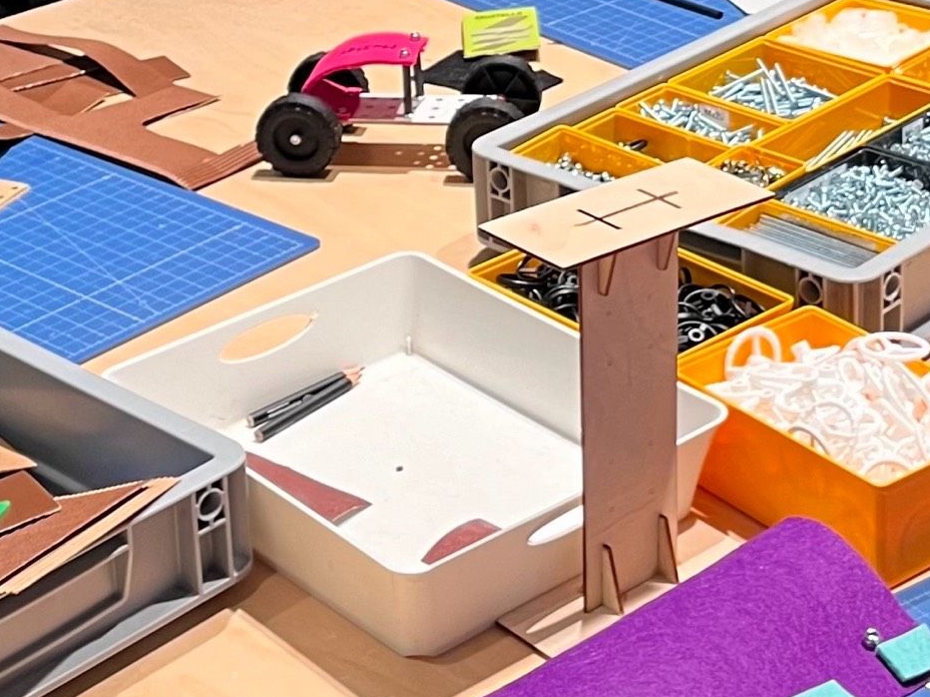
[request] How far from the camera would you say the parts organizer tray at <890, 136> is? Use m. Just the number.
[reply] 1.604
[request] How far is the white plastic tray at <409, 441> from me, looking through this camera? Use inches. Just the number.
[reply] 56.6
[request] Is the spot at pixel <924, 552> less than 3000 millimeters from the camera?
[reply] yep
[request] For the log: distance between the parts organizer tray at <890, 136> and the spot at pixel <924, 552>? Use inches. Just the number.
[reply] 12.1
